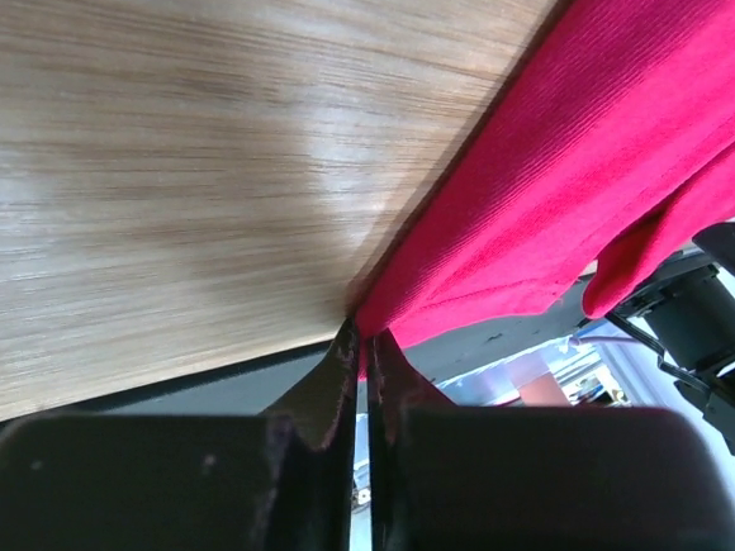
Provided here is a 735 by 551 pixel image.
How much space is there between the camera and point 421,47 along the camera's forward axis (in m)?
0.06

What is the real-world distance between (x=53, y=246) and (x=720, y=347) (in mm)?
421

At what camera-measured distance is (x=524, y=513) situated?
3.0 centimetres

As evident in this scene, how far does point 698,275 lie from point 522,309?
251mm

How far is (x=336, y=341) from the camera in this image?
0.12m

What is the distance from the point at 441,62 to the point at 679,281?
15.02 inches

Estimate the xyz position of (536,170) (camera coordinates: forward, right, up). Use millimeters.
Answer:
(94, 32, 20)

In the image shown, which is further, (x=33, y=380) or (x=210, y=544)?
(x=33, y=380)

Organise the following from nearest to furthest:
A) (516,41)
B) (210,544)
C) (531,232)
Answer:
(210,544) < (516,41) < (531,232)

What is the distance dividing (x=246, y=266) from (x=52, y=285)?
1.25 inches

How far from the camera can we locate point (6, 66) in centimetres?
4.4

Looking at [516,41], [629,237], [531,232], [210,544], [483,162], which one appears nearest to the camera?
[210,544]

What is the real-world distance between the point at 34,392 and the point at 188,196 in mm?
62

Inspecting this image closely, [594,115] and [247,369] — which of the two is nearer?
[594,115]

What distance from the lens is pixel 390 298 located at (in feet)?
0.42

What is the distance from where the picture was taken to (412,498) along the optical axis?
0.106ft

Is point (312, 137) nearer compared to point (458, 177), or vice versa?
point (312, 137)

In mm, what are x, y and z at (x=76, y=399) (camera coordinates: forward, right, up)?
(113, -66, -28)

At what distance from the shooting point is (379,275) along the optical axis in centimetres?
12.8

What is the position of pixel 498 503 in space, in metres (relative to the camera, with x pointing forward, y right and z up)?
(0.030, 0.008, -0.014)

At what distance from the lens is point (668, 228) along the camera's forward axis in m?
0.18

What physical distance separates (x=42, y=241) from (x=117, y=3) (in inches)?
1.40

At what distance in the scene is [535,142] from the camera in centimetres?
8.8
